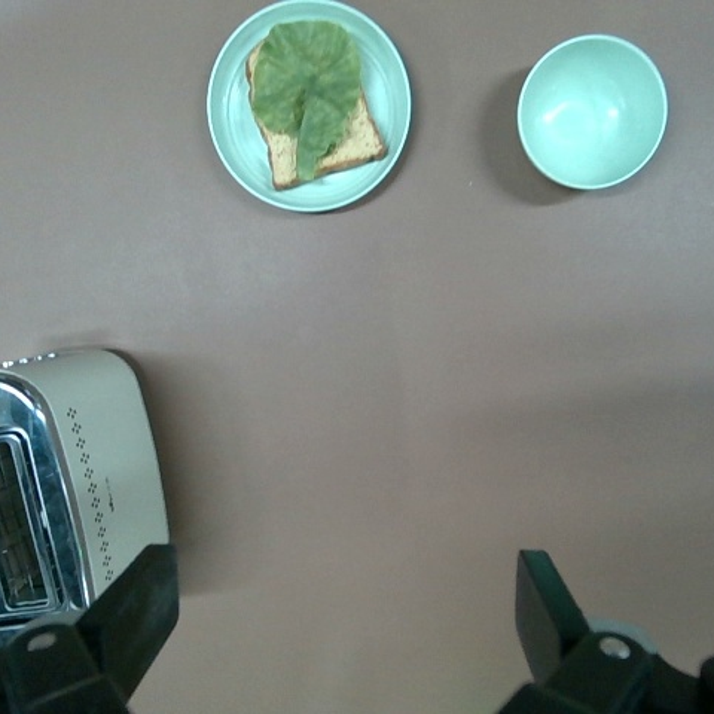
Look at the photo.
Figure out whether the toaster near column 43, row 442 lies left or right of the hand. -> left
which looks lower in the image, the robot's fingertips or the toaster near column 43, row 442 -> the robot's fingertips
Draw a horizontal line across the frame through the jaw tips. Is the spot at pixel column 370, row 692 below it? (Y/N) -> Y
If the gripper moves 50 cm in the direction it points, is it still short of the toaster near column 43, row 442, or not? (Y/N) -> N
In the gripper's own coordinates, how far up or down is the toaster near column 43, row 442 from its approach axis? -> down 2.6 cm
